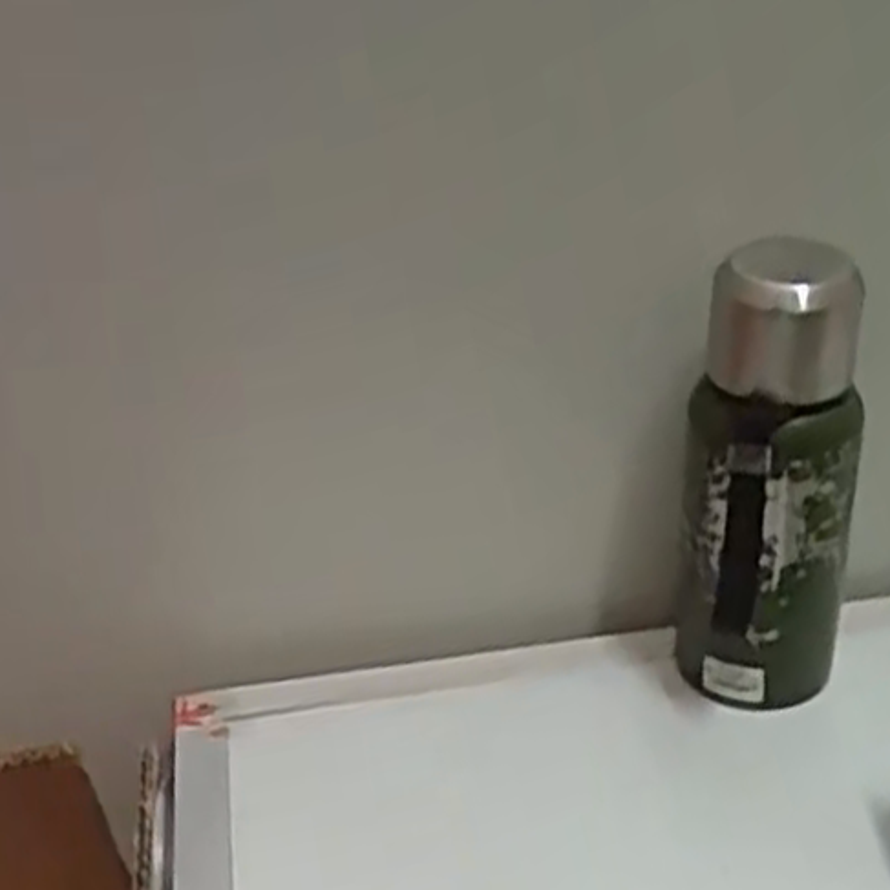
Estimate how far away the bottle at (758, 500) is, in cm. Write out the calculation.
Edge pixels: (791, 235), (752, 708)
Real span ≈ 21.6 cm
Span in the image = √((791 - 752)² + (708 - 235)²) = 475 px
Focal length ≈ 1370 px
Distance from the camera = focal length · real span / span in the image = 1370 · 21.6 / 475 = 62.3 cm
